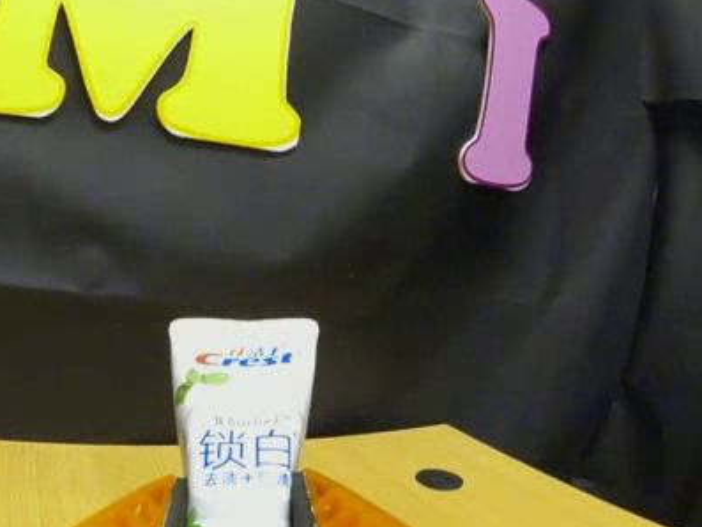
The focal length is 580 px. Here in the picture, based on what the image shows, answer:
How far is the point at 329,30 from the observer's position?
0.549 metres

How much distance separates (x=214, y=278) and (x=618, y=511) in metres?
0.521

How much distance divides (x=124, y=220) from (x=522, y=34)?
571 mm

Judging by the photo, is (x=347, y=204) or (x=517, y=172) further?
(x=517, y=172)

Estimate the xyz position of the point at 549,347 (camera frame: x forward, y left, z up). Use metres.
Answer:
(0.764, -0.285, -0.134)

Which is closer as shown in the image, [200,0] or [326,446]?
[200,0]

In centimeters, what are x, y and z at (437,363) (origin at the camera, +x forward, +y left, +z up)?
(67.8, -10.9, -13.7)

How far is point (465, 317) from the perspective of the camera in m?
0.690

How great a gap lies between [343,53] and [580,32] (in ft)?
1.411

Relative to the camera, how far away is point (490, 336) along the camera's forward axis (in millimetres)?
715

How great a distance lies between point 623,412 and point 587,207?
405mm

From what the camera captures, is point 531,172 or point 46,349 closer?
point 46,349

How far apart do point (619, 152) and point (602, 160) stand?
49mm

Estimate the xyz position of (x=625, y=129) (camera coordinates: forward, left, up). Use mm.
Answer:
(797, -440, 228)

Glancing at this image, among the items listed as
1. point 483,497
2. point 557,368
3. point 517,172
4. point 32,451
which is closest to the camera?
point 32,451

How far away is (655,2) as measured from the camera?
0.787m

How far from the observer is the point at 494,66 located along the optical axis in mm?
656

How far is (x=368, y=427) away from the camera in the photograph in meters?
0.646

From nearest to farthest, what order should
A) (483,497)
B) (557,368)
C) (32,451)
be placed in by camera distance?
1. (32,451)
2. (483,497)
3. (557,368)

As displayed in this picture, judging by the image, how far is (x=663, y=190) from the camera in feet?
2.698

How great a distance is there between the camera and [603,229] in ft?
2.586

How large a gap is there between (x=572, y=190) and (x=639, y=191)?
169mm

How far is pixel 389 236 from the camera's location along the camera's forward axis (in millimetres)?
616
